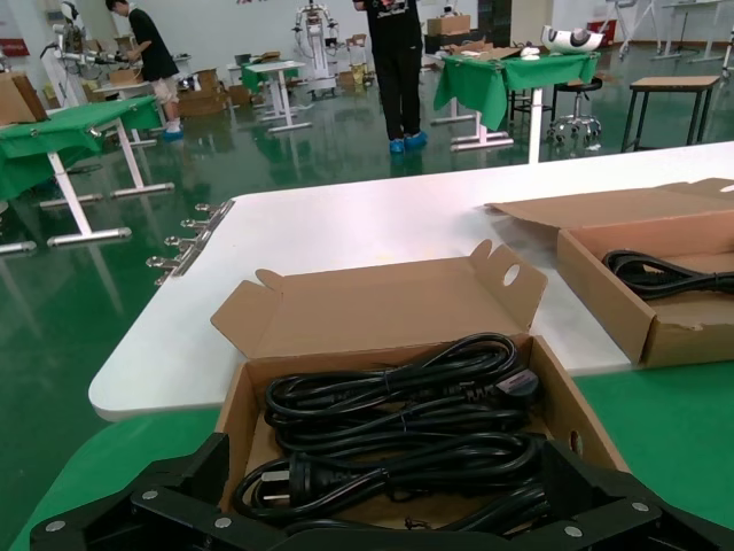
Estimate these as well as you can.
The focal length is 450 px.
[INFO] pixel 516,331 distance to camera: 14.9 inches.
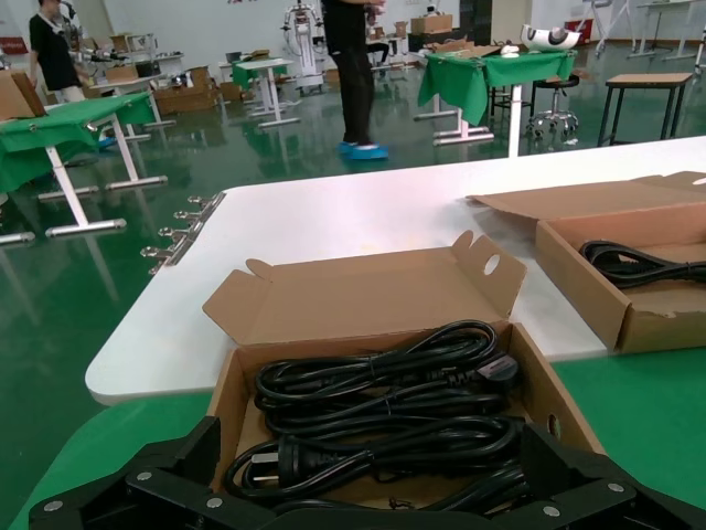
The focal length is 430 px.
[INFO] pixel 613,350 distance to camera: 14.8 inches.
